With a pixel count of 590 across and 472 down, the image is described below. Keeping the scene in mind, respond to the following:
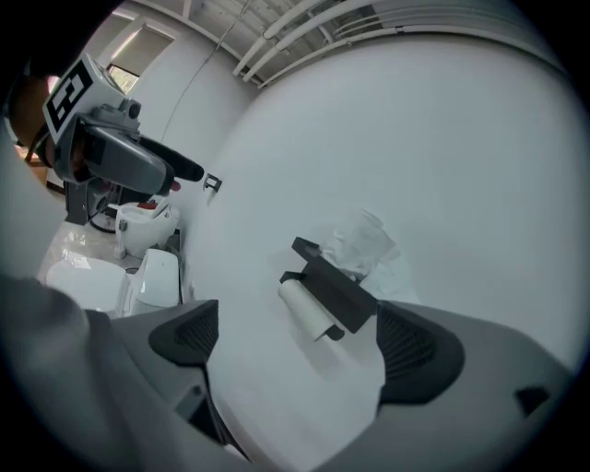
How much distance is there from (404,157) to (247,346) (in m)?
0.660

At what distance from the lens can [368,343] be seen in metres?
0.189

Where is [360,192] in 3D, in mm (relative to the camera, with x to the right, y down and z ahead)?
(140, -88, 277)

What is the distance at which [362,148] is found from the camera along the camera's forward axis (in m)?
0.297

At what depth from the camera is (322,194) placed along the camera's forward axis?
33.9cm

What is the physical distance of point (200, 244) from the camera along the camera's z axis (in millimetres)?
850

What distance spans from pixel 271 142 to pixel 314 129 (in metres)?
0.264

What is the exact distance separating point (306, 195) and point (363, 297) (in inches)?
11.36

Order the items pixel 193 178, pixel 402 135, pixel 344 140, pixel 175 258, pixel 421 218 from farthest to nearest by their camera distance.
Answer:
1. pixel 175 258
2. pixel 344 140
3. pixel 402 135
4. pixel 421 218
5. pixel 193 178

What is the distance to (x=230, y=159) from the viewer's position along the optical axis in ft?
3.140

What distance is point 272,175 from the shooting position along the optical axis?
1.659 feet

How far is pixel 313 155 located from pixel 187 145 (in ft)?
6.387

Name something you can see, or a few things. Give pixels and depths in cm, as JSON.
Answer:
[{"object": "old roll", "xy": [304, 309], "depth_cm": 19.6}]

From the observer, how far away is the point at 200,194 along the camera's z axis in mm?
1311

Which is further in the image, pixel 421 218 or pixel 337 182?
pixel 337 182

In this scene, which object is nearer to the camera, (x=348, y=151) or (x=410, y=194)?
(x=410, y=194)

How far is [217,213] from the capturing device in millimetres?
779

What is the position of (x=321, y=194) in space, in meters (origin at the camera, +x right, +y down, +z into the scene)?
(0.064, -0.100, 0.342)
